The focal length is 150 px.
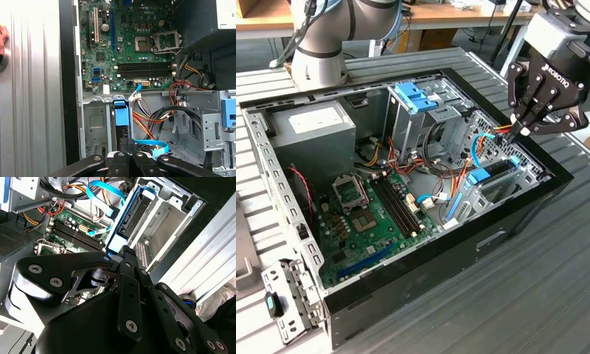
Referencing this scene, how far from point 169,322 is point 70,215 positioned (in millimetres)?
345

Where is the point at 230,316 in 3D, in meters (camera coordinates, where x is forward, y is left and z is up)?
(0.645, -0.506, -0.230)

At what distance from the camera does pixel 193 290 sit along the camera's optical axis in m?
0.45

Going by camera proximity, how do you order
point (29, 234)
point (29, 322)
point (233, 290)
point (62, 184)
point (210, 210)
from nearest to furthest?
point (29, 322) < point (210, 210) < point (62, 184) < point (29, 234) < point (233, 290)

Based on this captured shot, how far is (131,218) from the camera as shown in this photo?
20.9 cm

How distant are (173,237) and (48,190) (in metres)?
0.22

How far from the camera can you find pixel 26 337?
1320mm

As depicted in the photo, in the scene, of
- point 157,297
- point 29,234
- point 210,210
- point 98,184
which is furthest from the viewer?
point 29,234

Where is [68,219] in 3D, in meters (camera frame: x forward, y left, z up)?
(0.356, 0.120, 0.112)

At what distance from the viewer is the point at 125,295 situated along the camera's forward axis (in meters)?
0.08

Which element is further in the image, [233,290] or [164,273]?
[233,290]

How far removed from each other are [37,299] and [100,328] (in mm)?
32

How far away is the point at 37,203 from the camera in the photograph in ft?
0.88

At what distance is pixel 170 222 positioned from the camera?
296 millimetres

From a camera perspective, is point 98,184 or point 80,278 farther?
point 98,184

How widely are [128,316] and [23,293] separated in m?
0.05

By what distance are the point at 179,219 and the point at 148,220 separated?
0.261 ft

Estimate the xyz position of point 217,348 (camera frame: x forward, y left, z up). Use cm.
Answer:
(8.0, -5.5, -4.6)

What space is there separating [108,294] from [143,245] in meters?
0.29

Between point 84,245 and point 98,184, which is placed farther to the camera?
point 84,245

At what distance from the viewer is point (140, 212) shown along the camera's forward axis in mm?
205

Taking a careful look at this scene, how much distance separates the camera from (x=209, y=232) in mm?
359

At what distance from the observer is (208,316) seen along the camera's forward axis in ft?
2.40
